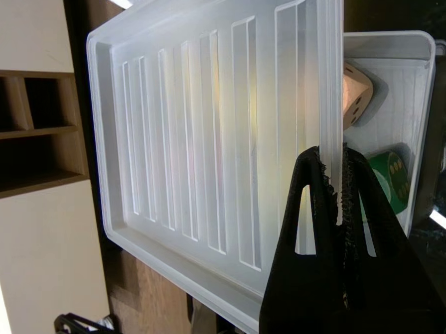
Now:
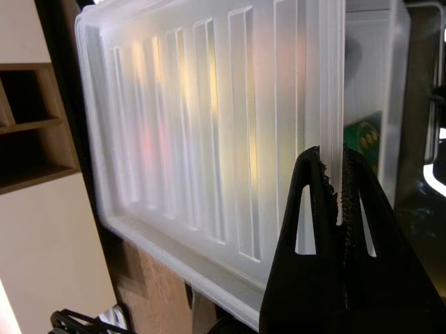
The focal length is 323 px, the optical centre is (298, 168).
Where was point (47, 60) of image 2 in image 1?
[70, 70]
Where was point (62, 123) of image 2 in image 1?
[77, 130]
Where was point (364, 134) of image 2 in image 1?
[391, 162]
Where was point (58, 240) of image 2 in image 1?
[59, 245]
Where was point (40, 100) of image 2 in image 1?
[58, 107]
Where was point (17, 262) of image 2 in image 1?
[18, 264]
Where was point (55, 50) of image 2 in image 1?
[78, 61]
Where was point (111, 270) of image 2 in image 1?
[107, 279]
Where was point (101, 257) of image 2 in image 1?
[99, 266]
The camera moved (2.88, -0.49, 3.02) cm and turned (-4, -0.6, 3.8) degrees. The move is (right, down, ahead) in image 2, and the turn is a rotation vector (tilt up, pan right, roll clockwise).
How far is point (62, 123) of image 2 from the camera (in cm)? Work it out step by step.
Match in image 1: (77, 130)
Lens distortion: small
With the camera's turn undone = (77, 130) rotated by (4, 0.6, -3.8) degrees = (77, 122)
Disparity in x = 77 - 62 = 15 px
Pixels from centre = 77 - 298 = -221 px
Depth = (focal length · move right - pixels from centre · move ahead) / disparity = (323 · 2.88 - (-221) · 3.02) / 15 = (930.24 - (-667.42)) / 15 = 1597.66 / 15 = 106.5 cm
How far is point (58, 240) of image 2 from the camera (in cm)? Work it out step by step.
Match in image 1: (59, 245)
Lens distortion: small
With the camera's turn undone = (59, 245) rotated by (4, 0.6, -3.8) degrees = (73, 236)
Disparity in x = 73 - 58 = 15 px
Pixels from centre = 73 - 298 = -225 px
Depth = (focal length · move right - pixels from centre · move ahead) / disparity = (323 · 2.88 - (-225) · 3.02) / 15 = (930.24 - (-679.5)) / 15 = 1609.74 / 15 = 107.3 cm
